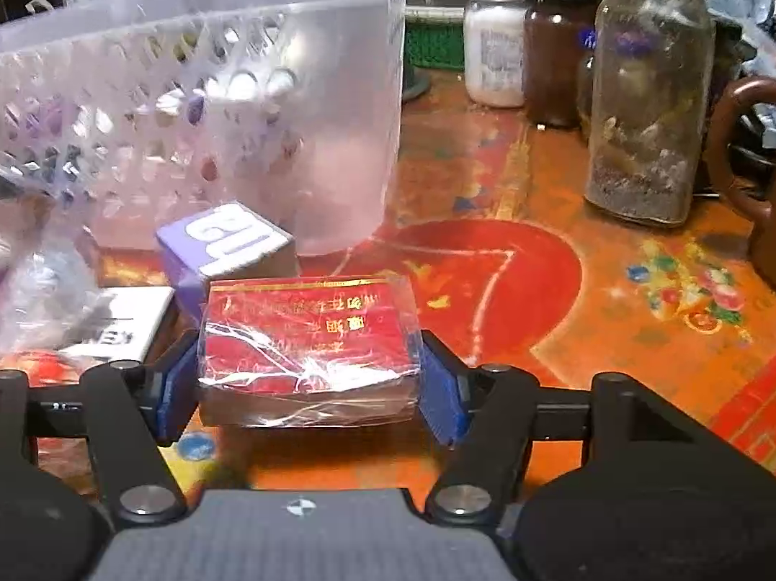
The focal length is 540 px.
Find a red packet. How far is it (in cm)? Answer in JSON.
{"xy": [313, 349], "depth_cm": 12.7}
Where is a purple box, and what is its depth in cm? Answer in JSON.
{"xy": [225, 242], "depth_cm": 19.6}
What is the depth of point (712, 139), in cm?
18.9
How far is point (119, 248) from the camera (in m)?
0.274
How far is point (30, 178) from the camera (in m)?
0.268
